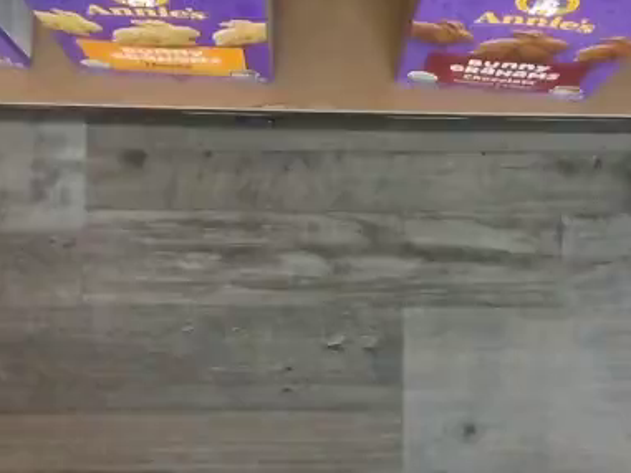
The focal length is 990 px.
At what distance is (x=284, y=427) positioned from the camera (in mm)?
757

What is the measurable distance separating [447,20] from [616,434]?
0.358 metres

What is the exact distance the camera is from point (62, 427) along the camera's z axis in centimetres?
75.5

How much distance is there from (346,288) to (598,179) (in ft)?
0.708

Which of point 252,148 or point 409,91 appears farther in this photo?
point 252,148

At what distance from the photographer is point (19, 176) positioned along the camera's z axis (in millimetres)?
782

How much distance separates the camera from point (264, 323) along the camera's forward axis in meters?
0.768

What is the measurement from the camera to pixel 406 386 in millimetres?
762

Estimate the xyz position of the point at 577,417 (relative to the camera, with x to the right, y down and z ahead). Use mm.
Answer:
(201, 139, 759)

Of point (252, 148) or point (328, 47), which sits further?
point (252, 148)

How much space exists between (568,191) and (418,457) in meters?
0.239

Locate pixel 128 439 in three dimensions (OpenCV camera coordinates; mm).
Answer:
(-142, 154, 754)

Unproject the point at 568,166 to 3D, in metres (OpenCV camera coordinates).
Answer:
(0.199, -0.055, 0.787)

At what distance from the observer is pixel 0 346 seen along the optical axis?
76.3cm

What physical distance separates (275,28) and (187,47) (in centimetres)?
10.7

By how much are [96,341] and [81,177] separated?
0.128 m

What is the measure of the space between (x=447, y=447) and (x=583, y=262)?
179 millimetres

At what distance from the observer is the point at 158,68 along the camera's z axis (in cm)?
69.2

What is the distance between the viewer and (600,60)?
634mm

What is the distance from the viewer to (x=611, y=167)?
0.787 metres

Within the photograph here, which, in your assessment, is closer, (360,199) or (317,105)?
(317,105)
